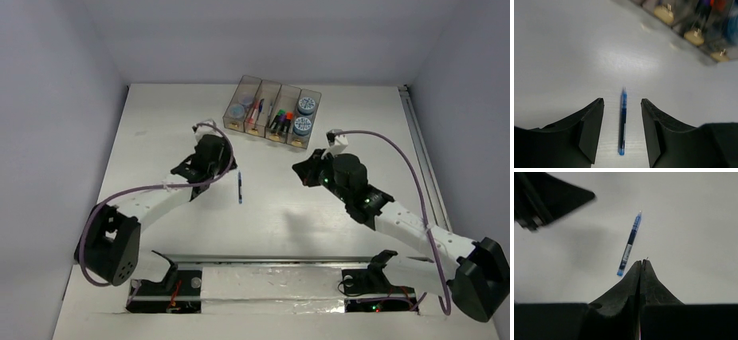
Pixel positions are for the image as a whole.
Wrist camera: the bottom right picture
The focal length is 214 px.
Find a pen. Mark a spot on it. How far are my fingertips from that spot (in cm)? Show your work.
Where the fingertips would meet: pixel (642, 265), depth ≈ 14.9 cm
Pen: pixel (629, 244), depth ≈ 38.5 cm
Forward = object depth − fingertip depth = 38.5 − 14.9 = 23.6 cm
Right of the fingertips ≈ -3.1 cm
Down from the fingertips ≈ -0.7 cm
Total distance = √(forward² + right² + down²) = √(23.6² + (-3.1)² + (-0.7)²) = 23.8 cm
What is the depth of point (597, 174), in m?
0.491
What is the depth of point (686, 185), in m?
0.360
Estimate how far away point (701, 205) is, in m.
0.335
